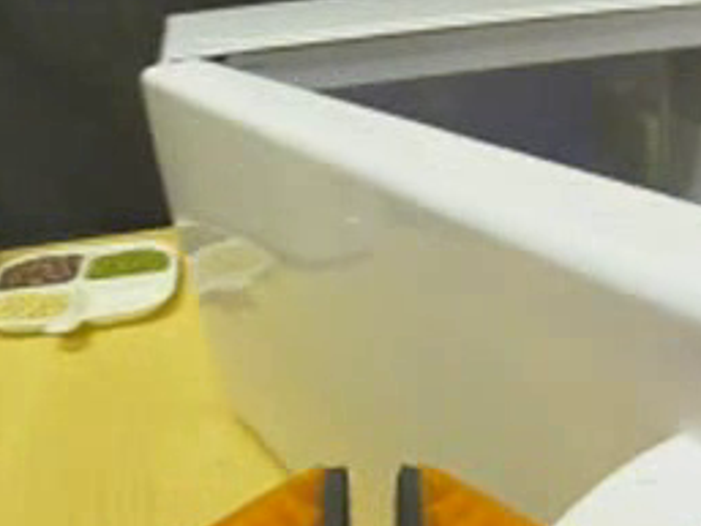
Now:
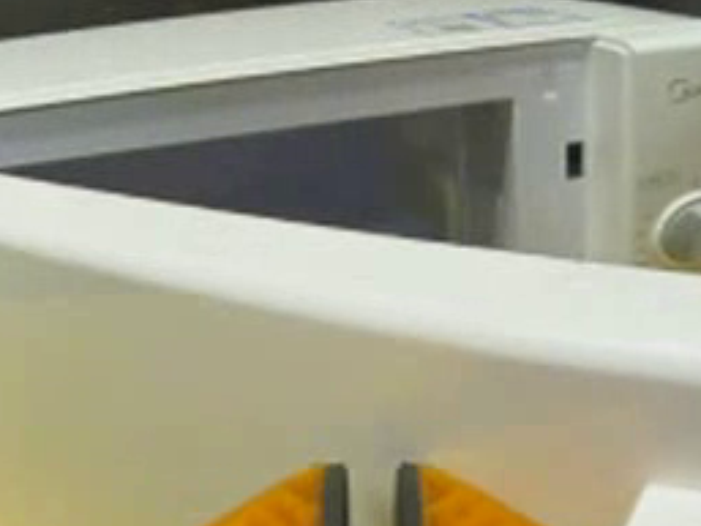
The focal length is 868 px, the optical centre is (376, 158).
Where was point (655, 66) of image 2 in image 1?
out of view
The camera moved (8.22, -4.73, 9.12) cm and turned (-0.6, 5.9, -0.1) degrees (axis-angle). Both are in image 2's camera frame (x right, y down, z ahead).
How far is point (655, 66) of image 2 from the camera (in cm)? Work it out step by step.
Same point in image 1: out of view, so can't triangulate
Depth by eye ≈ 36.8 cm
